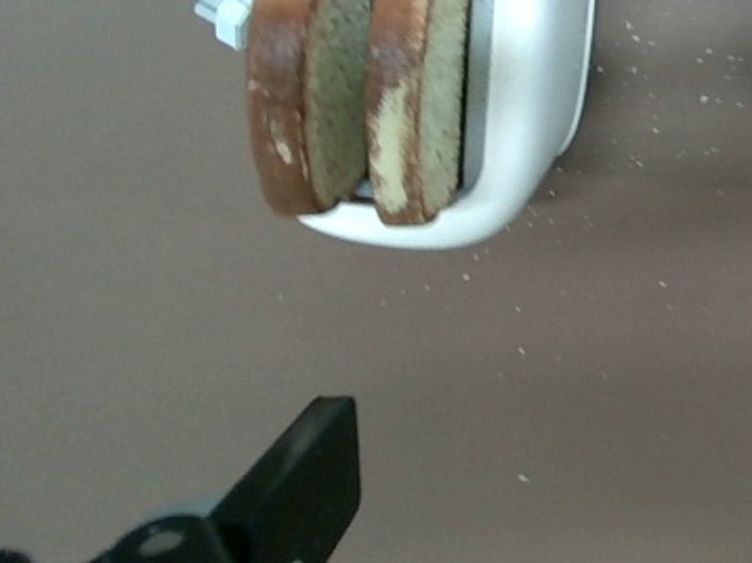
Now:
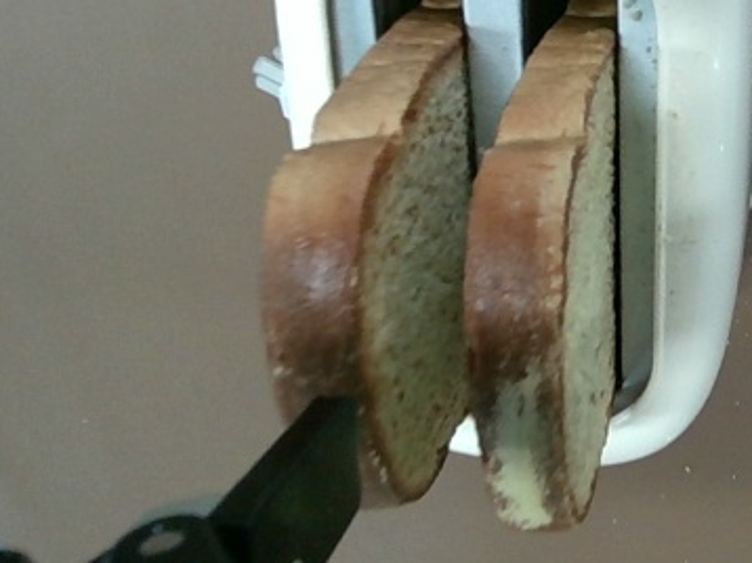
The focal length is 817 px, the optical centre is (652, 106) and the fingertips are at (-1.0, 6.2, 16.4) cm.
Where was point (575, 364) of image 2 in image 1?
[429, 112]
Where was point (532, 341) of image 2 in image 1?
[403, 66]
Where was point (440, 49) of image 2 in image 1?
out of view
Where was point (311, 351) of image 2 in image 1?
[273, 76]
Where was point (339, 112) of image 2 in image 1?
out of view
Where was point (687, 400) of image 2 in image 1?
[505, 191]
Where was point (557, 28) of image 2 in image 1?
out of view
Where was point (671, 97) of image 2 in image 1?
out of view
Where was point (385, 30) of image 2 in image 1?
out of view
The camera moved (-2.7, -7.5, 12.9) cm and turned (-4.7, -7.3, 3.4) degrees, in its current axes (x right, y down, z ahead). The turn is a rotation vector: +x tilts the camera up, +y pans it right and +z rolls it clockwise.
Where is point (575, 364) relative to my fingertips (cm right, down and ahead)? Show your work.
Match in image 1: (429, 112)
Lens distortion: small
With the camera's turn undone = (429, 112) rotated by (4.7, 7.3, -3.4) degrees = (536, 55)
Shift in y = 55 − 364 = -309 px
Pixels from centre = 55 − 106 = -51 px
Depth = (focal length × move down − pixels from centre × move ahead) / shift = (817 × (-7.5) − (-51) × 12.9) / (-309) = (-6127.5 − (-657.9)) / (-309) = -5469.6 / (-309) = 17.7 cm
Right of the camera = (x − centre x) × depth / focal length = (575 − 652) × 17.7 / 817 = -1.7 cm
Down from the camera = (y − centre y) × depth / focal length = (364 − 106) × 17.7 / 817 = 5.6 cm
Offset = (right, down, depth) − fingertips = (-1.7, 5.6, 17.7) − (-1.0, 6.2, 16.4) = (-0.7, -0.6, 1.3) cm
If I closed now, would that point be between the fingertips? maybe
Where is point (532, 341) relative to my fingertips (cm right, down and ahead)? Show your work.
Match in image 1: (403, 66)
Lens distortion: small
With the camera's turn undone = (403, 66) rotated by (4.7, 7.3, -3.4) degrees = (508, 12)
Shift in y = 12 − 341 = -329 px
Pixels from centre = 12 − 106 = -94 px
Depth = (focal length × move down − pixels from centre × move ahead) / shift = (817 × (-7.5) − (-94) × 12.9) / (-329) = (-6127.5 − (-1212.6)) / (-329) = -4914.9 / (-329) = 14.9 cm
Right of the camera = (x − centre x) × depth / focal length = (532 − 652) × 14.9 / 817 = -2.2 cm
Down from the camera = (y − centre y) × depth / focal length = (341 − 106) × 14.9 / 817 = 4.3 cm
Offset = (right, down, depth) − fingertips = (-2.2, 4.3, 14.9) − (-1.0, 6.2, 16.4) = (-1.2, -1.9, -1.5) cm
If I closed now, would that point be between the fingertips? no
